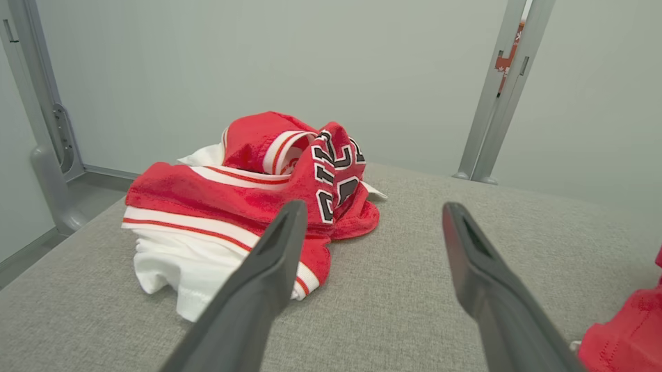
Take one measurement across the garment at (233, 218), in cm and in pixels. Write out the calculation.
Real size ≈ 18.4 cm
Opposite edges: (137, 244), (360, 185)
Size in pixels = sqrt((360 - 137)^2 + (244 - 185)^2) = 231 px
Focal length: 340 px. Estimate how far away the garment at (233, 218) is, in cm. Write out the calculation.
Depth = focal length * real size / size in pixels = 340 * 18.4 / 231 = 27.1 cm
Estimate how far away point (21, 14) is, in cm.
69.2
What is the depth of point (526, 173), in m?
0.747
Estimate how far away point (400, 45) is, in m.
0.655
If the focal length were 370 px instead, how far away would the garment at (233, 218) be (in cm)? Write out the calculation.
Depth = focal length * real size / size in pixels = 370 * 18.4 / 231 = 29.5 cm
